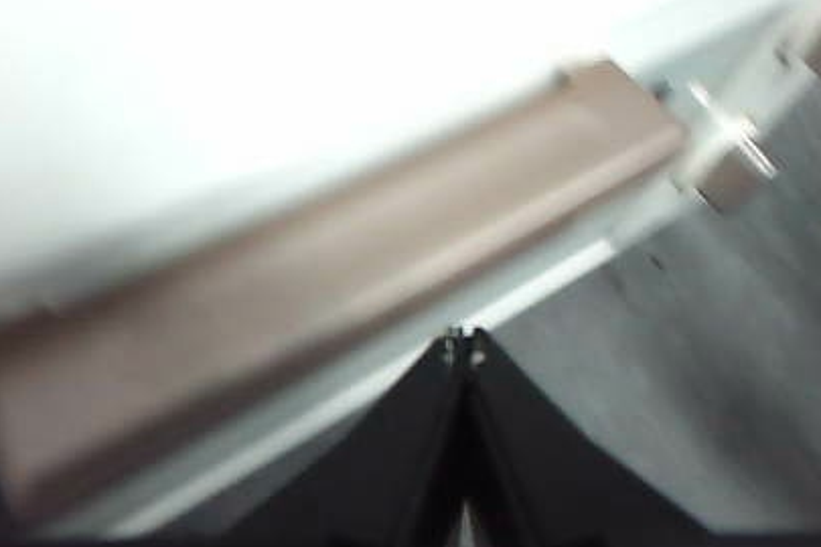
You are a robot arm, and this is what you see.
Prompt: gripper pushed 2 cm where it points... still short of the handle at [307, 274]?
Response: yes

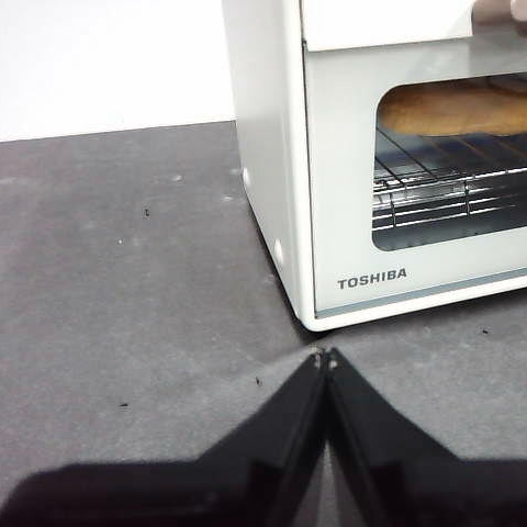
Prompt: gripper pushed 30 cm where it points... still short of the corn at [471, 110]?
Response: no

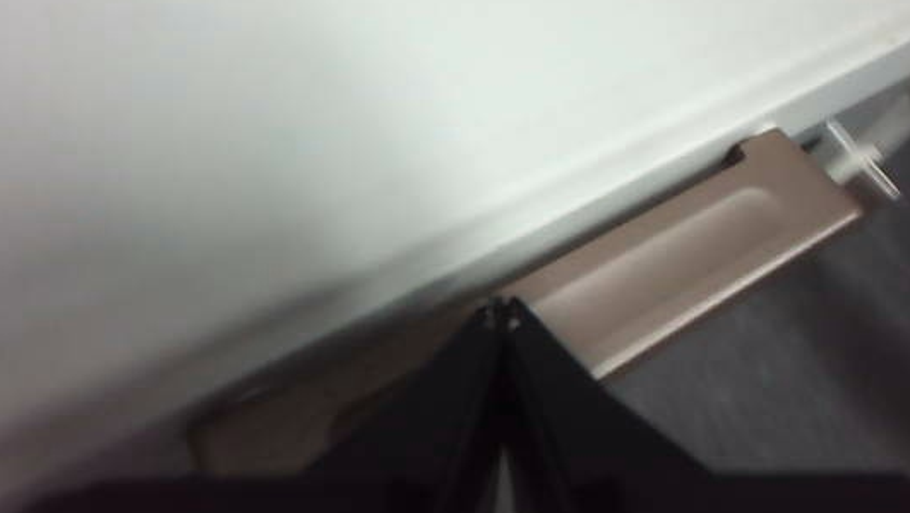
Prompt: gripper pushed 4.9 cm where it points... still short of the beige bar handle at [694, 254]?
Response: no

